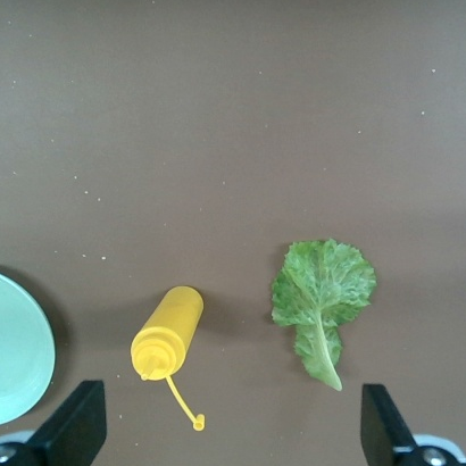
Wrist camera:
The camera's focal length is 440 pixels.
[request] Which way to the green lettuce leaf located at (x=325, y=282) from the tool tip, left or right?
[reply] Right.
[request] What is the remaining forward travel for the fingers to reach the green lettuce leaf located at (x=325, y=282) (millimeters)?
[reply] 332 millimeters.
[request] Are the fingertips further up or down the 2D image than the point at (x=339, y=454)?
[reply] Up.
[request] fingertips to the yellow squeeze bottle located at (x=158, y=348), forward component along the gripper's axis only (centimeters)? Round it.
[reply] 20 centimeters.
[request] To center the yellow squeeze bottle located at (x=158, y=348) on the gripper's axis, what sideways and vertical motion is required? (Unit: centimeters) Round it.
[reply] Left: 8 centimeters, down: 6 centimeters.
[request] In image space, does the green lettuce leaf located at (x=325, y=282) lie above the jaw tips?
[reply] Yes.
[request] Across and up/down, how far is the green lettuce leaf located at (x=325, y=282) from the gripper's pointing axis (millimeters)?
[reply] Right: 81 millimeters, down: 34 millimeters.
